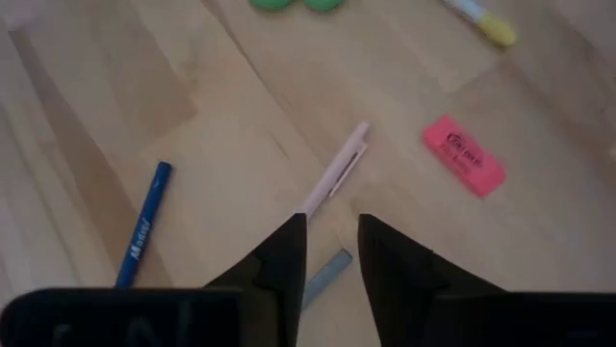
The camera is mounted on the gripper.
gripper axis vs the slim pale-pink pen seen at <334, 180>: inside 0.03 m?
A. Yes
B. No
A
